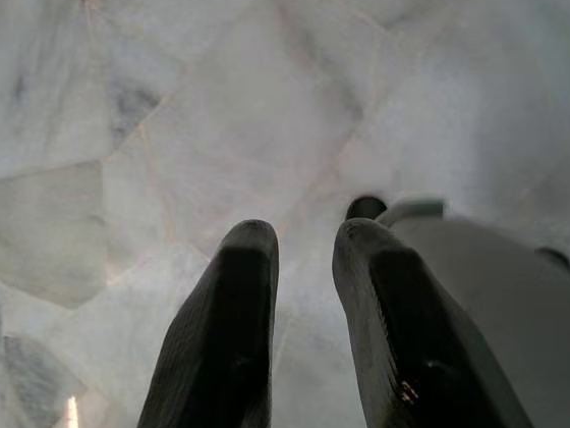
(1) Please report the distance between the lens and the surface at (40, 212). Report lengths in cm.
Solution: Somewhere near 76.6 cm.
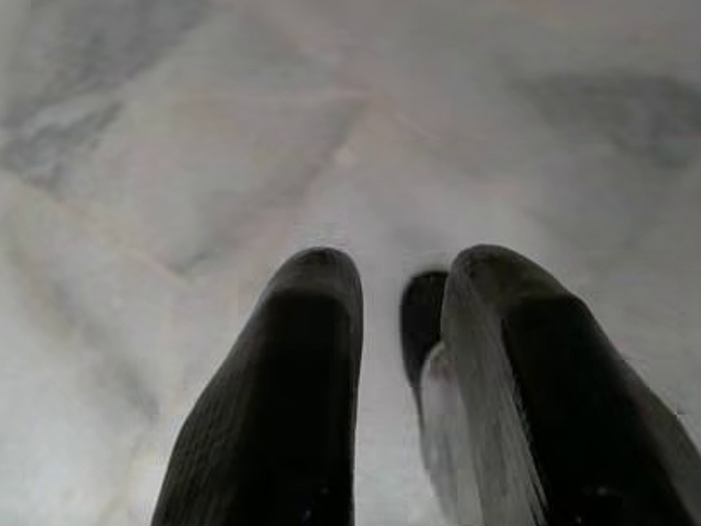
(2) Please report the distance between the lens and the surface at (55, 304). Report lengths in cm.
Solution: Somewhere near 70.1 cm.
